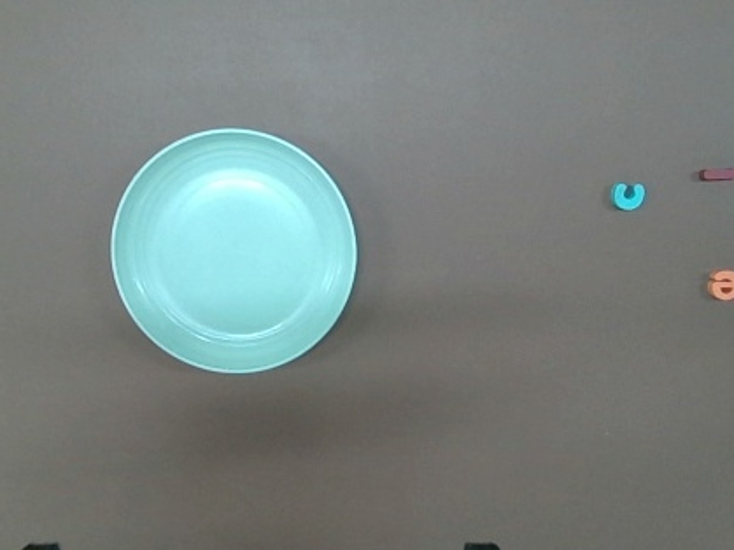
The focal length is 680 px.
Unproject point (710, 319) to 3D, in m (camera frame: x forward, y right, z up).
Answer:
(0.608, 0.294, -0.039)

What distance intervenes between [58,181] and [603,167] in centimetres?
45.0

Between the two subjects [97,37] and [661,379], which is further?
[661,379]

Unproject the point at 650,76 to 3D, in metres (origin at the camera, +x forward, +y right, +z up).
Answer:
(0.573, 0.227, 0.160)

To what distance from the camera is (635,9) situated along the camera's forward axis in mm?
564

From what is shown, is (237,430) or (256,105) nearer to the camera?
(256,105)

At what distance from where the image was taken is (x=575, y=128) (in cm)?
57.4

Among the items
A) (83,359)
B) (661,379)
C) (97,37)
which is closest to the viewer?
(97,37)

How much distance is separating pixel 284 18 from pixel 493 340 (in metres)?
0.317

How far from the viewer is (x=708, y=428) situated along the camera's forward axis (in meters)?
0.624

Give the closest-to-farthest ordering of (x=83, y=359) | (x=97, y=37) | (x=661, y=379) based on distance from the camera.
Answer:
(x=97, y=37) → (x=83, y=359) → (x=661, y=379)

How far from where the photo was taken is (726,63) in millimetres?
576

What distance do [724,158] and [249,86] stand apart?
1.294ft

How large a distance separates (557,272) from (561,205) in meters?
0.056

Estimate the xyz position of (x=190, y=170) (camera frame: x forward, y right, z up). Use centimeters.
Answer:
(54.5, -14.4, 8.5)

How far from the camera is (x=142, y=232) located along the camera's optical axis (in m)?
0.544

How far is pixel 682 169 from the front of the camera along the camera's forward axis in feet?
1.924

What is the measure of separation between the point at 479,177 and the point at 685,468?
1.067 feet

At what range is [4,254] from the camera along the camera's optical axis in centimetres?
54.9

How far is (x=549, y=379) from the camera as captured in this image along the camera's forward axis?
23.82 inches

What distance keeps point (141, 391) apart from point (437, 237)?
0.288 metres

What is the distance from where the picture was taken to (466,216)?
0.577 m
